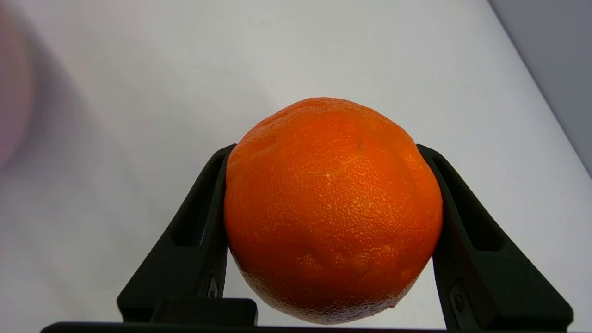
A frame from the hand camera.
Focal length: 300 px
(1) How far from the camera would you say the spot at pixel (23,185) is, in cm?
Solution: approximately 17.4 centimetres
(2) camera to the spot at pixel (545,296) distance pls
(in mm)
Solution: approximately 67 millimetres
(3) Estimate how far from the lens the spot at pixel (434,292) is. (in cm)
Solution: approximately 22.7 centimetres
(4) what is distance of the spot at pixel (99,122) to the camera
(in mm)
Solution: approximately 188 millimetres
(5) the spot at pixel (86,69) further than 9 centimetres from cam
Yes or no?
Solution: yes
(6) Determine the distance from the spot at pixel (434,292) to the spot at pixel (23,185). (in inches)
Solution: approximately 11.2 inches
